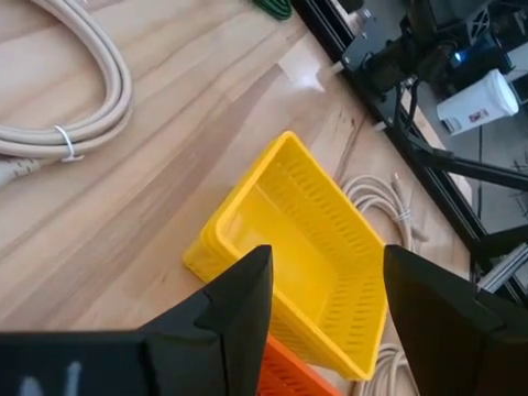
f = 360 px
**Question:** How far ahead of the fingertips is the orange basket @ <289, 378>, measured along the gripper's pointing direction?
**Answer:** about 67 millimeters

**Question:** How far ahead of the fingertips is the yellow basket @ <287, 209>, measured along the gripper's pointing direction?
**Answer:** about 194 millimeters

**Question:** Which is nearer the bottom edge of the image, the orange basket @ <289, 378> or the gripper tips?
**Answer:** the orange basket @ <289, 378>

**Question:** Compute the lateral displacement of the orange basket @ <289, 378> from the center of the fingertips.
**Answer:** left by 16 millimeters

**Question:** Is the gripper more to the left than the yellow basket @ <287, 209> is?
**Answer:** no

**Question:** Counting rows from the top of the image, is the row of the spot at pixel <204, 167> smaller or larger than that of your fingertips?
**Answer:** smaller

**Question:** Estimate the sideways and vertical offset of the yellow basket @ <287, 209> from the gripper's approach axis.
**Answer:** left by 21 millimeters, down by 58 millimeters

